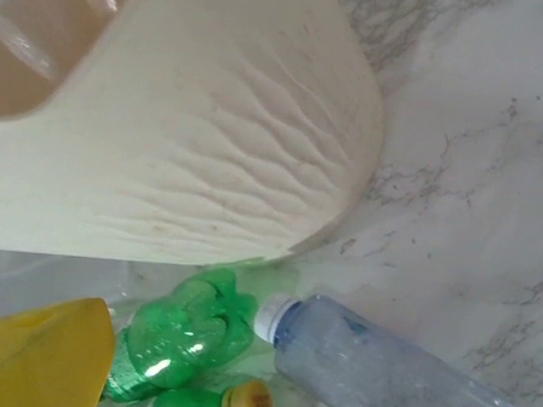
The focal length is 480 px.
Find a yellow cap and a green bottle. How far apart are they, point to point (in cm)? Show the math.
Yellow cap: pixel (245, 406), depth ≈ 28.9 cm
Green bottle: pixel (194, 330), depth ≈ 30.5 cm
Difference in the image plane ≈ 5.4 cm
Depth difference = 30.5 − 28.9 = 1.6 cm
Distance = √(difference in the image plane² + depth difference²) = √(5.4² + 1.6²) = 5.6 cm
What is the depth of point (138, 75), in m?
0.15
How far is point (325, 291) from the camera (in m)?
0.34
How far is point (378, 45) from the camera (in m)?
0.40
